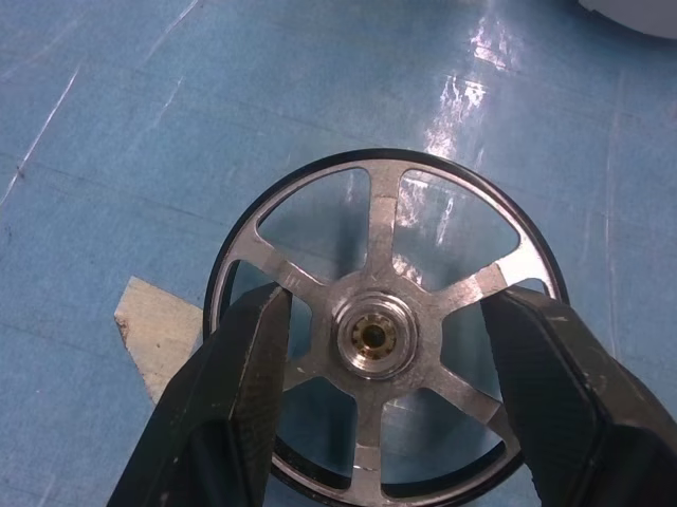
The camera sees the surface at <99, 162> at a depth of 13.2 cm.
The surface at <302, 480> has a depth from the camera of 9.5 cm.
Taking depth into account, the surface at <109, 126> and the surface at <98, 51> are 3.0 cm apart.
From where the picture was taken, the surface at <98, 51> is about 14.0 cm away.
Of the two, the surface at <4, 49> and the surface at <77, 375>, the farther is the surface at <4, 49>.
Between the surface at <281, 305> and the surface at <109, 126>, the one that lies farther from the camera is the surface at <109, 126>.
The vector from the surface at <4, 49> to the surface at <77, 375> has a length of 11.5 cm.
